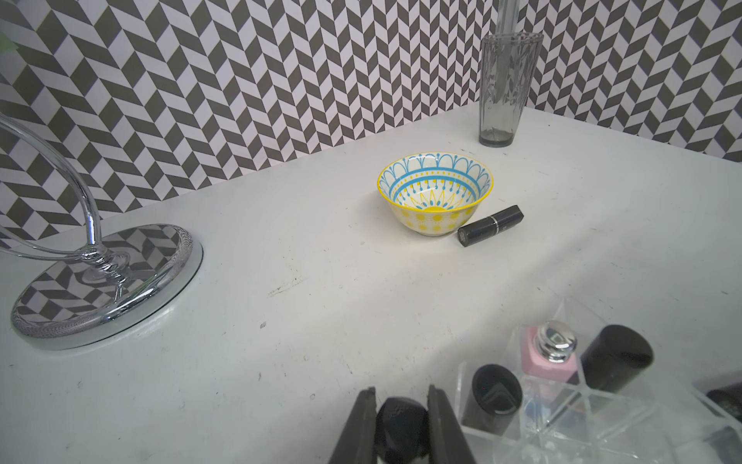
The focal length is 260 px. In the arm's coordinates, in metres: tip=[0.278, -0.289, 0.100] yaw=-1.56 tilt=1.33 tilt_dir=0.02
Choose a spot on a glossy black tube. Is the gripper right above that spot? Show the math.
Glossy black tube: pixel (402, 426)
Going straight down, the gripper lands at: (404, 462)
Offset right in the image ~ 0.003 m
Offset up in the image ~ -0.013 m (measured in the arm's xy plane; from this camera angle, the point appears above the landing spot)
Image right, in the arm's axes = (cos(yaw), sin(yaw)) = (cos(-1.56), sin(-1.56)) = (0.011, -1.000)
Image up, in the arm's axes = (-sin(yaw), cos(yaw)) = (1.000, 0.011)
Move = offset right * image right + offset up * image up = 0.003 * (0.011, -1.000) + (-0.013) * (1.000, 0.011) = (-0.013, -0.003) m
Target = tip + move = (0.278, -0.289) + (-0.013, -0.003) = (0.265, -0.292) m
Length of the move = sqrt((-0.013)**2 + (-0.003)**2) = 0.013 m
Lined up (within 0.02 m)? 0.013 < 0.02, so yes
